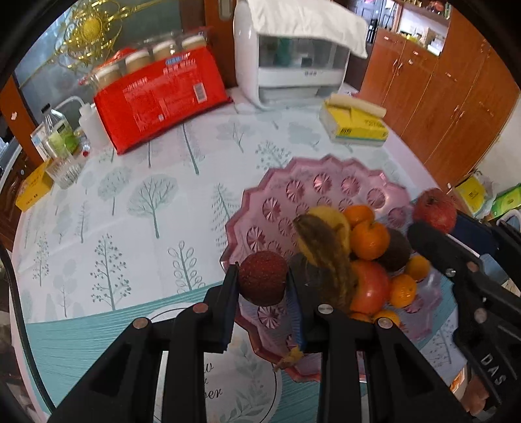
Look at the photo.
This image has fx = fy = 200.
* **the dark fruit seen at <263, 270> grasp width:** 1 inch
* **spatial distance the dark fruit seen at <263, 270> to the yellow tissue box seen at <351, 125>:** 14 inches
* **distant one of the red package seen at <149, 100>, the dark fruit seen at <263, 270>:** the red package
